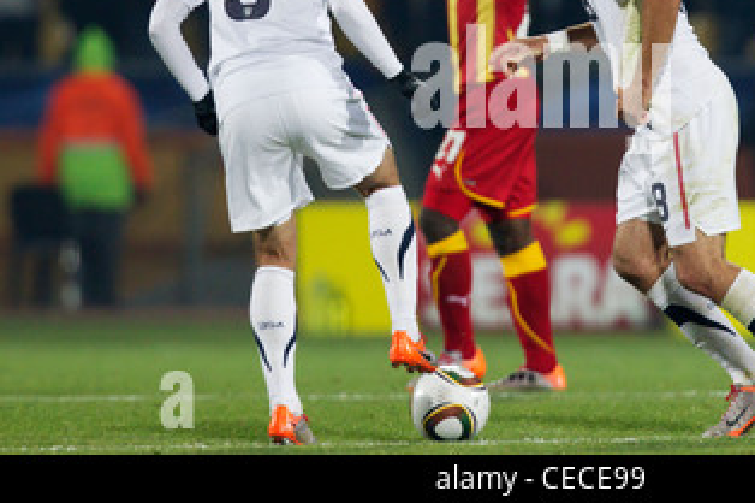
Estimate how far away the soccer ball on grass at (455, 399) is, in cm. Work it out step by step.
Edge pixels: (410, 403), (490, 403)
Actual span ~ 28.8 cm
Span in pixels = 490 - 410 = 80 px
Focal length ~ 3880 px
Distance = focal length * actual span / span in pixels = 3880 * 28.8 / 80 = 1396.8 cm
